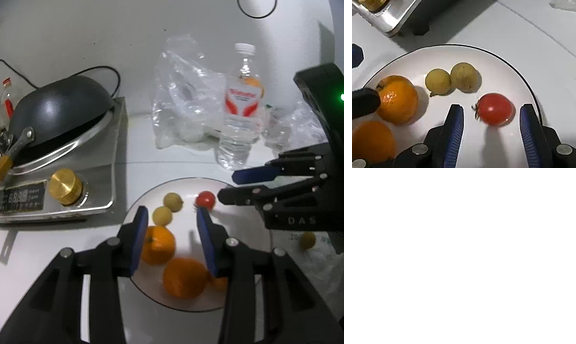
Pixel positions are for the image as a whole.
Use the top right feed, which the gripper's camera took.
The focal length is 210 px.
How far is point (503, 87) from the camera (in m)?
0.18
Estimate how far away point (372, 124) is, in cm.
14.2
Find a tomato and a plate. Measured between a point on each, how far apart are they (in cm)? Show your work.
Tomato: at (495, 108), depth ~ 16.0 cm
Plate: at (521, 84), depth ~ 17.0 cm
Difference in the image plane ~ 2.8 cm
Depth difference = 17.0 - 16.0 = 1.0 cm
Straight-line distance = sqrt(difference in the image plane**2 + depth difference**2) = sqrt(2.8**2 + 1.0**2) = 3.0 cm
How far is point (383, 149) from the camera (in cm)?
13.3
